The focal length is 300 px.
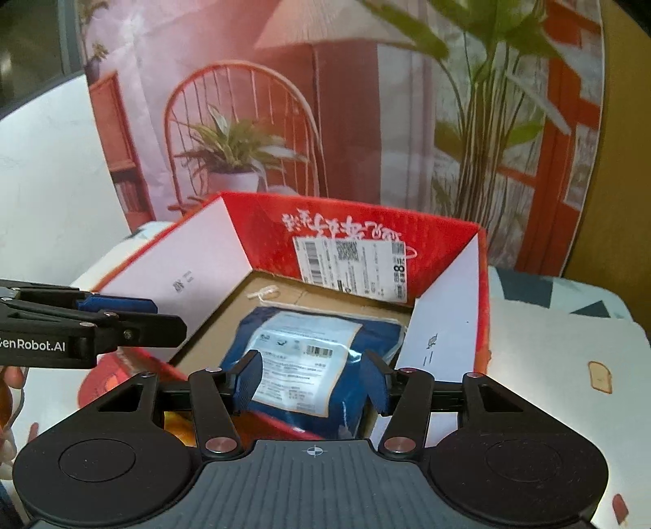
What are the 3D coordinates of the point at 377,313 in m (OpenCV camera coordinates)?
(0.075, 0.035, 0.347)

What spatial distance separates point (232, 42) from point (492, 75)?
1.529 ft

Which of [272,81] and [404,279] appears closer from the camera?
[404,279]

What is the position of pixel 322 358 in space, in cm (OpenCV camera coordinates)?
(0.8, 6.4, 25.6)

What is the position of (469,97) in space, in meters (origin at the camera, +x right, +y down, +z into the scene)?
(0.246, -0.293, 0.363)

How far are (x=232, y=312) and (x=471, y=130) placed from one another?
455 millimetres

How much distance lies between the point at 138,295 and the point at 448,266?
311 millimetres

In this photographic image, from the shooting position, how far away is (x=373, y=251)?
0.31 m

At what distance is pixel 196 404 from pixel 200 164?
703 mm

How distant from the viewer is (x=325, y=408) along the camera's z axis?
0.22 m

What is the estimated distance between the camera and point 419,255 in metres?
0.29

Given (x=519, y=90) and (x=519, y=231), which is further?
(x=519, y=231)

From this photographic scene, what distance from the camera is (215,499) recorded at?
0.04m

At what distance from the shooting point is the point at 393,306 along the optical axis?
353 millimetres

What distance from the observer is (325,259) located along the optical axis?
0.35m

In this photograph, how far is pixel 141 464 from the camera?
4.5 centimetres

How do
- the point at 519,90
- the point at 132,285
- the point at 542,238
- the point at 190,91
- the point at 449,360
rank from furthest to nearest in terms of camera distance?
the point at 190,91, the point at 542,238, the point at 519,90, the point at 132,285, the point at 449,360

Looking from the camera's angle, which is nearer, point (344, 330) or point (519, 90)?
point (344, 330)

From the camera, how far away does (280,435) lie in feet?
0.42

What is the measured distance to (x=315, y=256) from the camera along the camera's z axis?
0.35 m

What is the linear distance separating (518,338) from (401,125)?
0.38 m

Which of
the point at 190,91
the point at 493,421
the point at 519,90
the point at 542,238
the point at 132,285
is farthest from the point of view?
the point at 190,91

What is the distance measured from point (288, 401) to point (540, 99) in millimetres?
541
